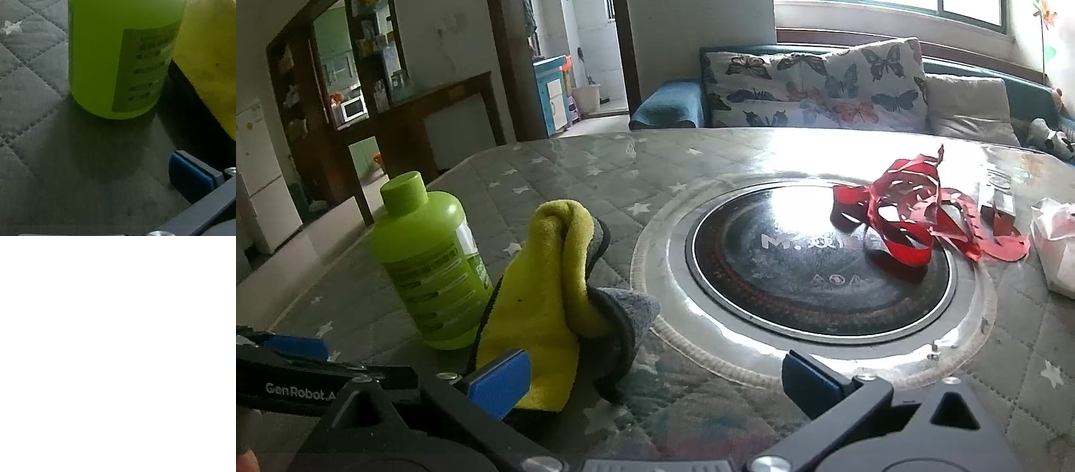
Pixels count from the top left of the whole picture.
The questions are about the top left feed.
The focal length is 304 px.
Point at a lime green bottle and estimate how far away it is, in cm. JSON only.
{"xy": [122, 26], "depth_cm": 14.5}
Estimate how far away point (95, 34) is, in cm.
15.6
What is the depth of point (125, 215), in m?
0.159
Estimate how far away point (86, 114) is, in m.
0.210
